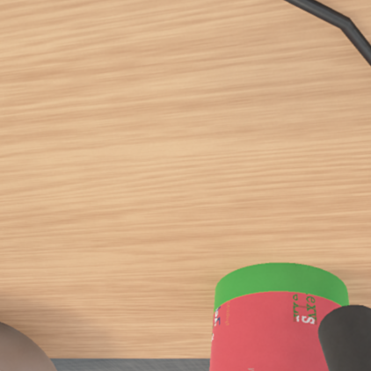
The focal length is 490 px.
If you stretched a string from pixel (297, 2) straight to pixel (75, 292), how long would it be in mm?
I get 203 mm.
If you stretched a string from pixel (157, 323) straight to pixel (29, 227), how long would it be in mm?
Roughly 112 mm.
How much is the distance from pixel (343, 125) to pixel (11, 176) in mm?
126 mm
What's the depth of pixel (343, 125) in this frame in mm?
I'd estimate 156 mm.
For this image, determine the depth of pixel (297, 2). Report lengths in mm.
Approximately 121 mm.
Can you tell if pixel (75, 292) is closer to the camera than pixel (29, 227)? (Y/N)
N
Which of pixel (157, 323) and pixel (157, 66) is at the front, depth-wise?
Pixel (157, 66) is nearer.
Estimate depth: pixel (11, 176). Report lengths in mm.
The depth is 194 mm.
